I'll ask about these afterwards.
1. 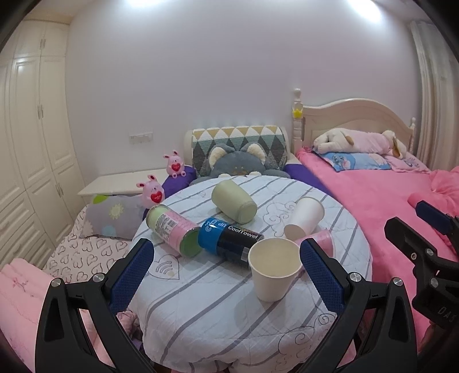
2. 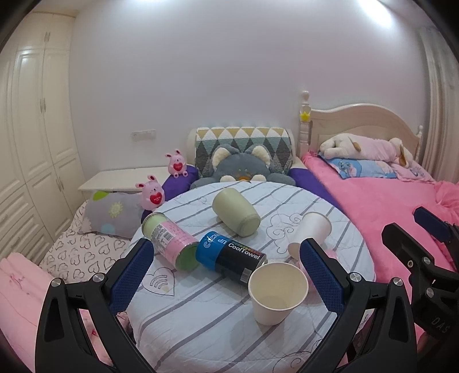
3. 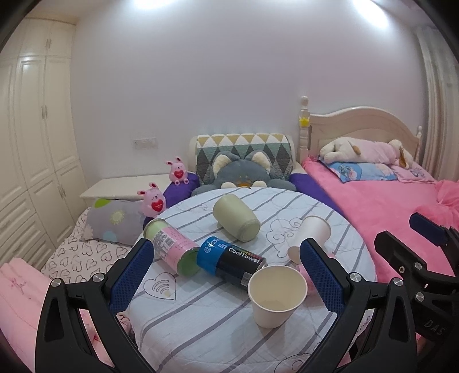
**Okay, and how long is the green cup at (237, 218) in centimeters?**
12.0 centimetres.

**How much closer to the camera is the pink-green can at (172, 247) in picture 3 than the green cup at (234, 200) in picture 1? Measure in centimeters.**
11.0 centimetres.

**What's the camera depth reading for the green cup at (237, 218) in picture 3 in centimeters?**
37.1 centimetres.

